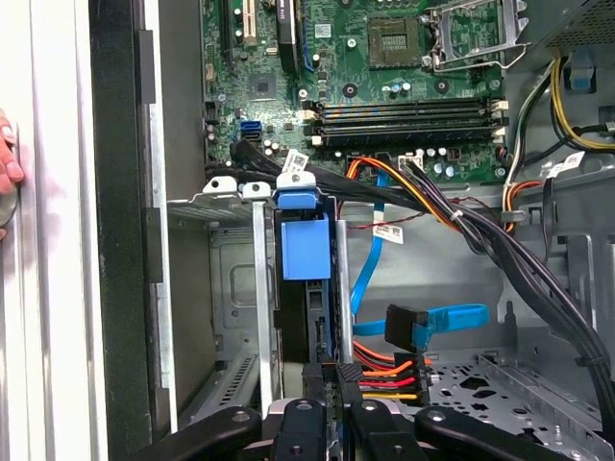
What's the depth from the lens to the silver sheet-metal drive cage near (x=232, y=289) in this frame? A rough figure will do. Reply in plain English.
From where the picture was taken, the silver sheet-metal drive cage near (x=232, y=289) is about 32 cm away.
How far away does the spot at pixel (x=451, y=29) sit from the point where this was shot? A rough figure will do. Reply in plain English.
The spot at pixel (x=451, y=29) lies at roughly 31 cm from the camera.
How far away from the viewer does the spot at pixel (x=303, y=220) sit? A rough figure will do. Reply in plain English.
Relative to the camera, the spot at pixel (x=303, y=220) sits at a depth of 17 cm.
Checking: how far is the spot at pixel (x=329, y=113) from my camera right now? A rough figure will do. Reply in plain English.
The spot at pixel (x=329, y=113) has a depth from the camera of 30 cm.
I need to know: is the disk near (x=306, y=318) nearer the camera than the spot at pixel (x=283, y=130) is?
yes
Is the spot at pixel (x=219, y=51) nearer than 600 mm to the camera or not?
yes
